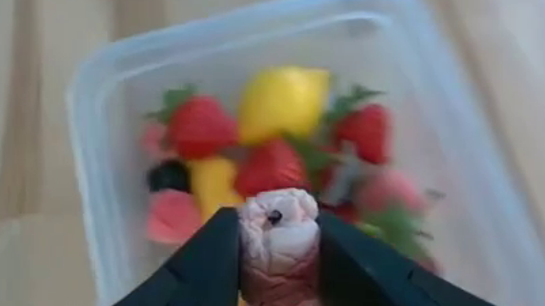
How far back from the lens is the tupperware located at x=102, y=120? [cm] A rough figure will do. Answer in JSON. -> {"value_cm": 21}
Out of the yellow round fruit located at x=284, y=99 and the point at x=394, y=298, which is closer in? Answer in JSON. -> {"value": "point at x=394, y=298"}
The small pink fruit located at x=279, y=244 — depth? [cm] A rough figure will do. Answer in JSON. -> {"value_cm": 9}
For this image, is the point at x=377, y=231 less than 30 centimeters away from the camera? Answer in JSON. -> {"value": true}
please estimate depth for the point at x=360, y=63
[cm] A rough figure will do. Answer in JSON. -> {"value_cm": 28}
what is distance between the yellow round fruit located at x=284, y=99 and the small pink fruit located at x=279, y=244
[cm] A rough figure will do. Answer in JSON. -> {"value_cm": 14}
